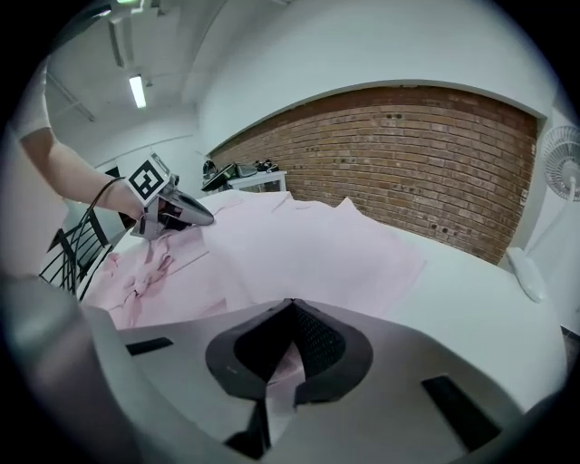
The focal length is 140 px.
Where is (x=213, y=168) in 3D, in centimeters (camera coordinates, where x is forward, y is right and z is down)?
(249.8, -169.6, -141.5)

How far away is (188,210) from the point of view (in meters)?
0.23

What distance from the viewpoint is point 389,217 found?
1014 mm

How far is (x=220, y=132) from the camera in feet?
6.86

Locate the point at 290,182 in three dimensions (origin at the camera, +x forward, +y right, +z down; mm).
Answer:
(1649, -33, -652)

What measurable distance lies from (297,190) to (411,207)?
1.20 m

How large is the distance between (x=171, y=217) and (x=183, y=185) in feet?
14.37

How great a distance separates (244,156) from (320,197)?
1631 mm

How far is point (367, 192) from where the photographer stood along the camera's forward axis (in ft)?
3.49

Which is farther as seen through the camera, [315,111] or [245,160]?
[245,160]

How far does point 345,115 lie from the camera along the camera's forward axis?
86.9cm

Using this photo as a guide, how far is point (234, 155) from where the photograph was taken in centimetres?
231.9

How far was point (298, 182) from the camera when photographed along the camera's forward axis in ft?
5.12

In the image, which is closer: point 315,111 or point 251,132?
point 315,111

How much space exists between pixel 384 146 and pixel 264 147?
150.4 cm

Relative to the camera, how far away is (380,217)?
1.07 meters

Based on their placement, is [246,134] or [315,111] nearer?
[315,111]
